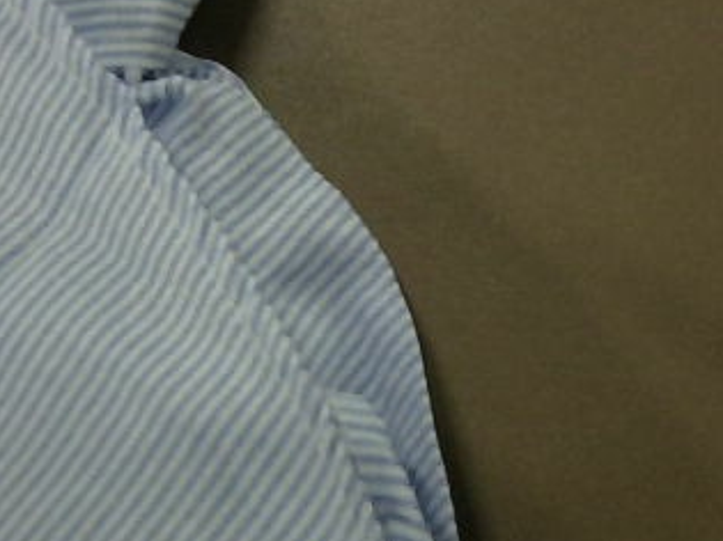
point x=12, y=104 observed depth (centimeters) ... 18.1
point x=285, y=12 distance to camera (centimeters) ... 18.9
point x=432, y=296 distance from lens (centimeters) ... 17.3
